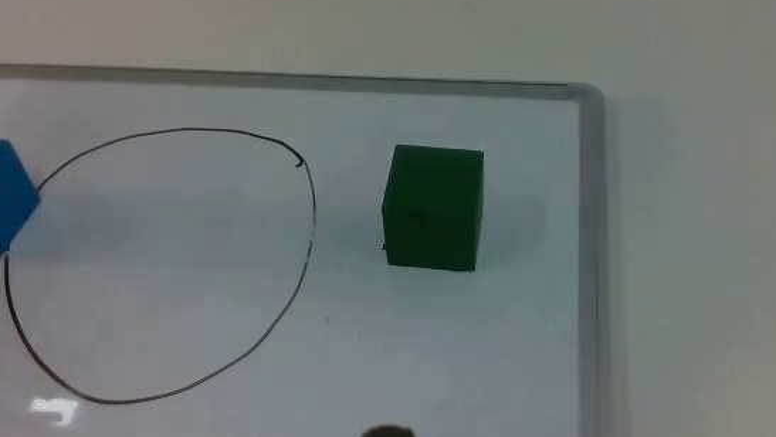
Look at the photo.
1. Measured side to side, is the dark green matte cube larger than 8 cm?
no
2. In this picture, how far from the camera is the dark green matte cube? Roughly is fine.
Roughly 45 cm from the viewpoint.
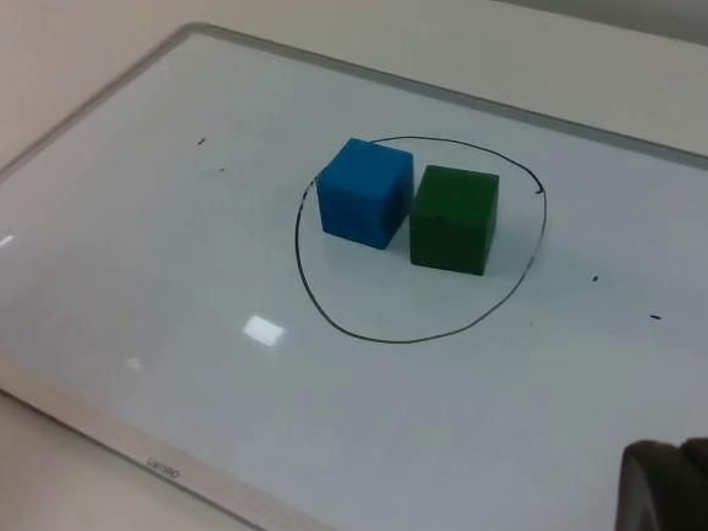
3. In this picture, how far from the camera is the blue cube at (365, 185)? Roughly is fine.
Roughly 49 cm from the viewpoint.
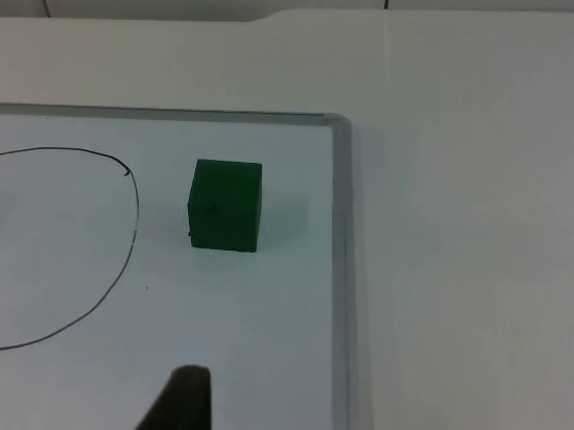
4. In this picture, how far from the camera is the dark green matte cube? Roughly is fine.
Roughly 45 cm from the viewpoint.
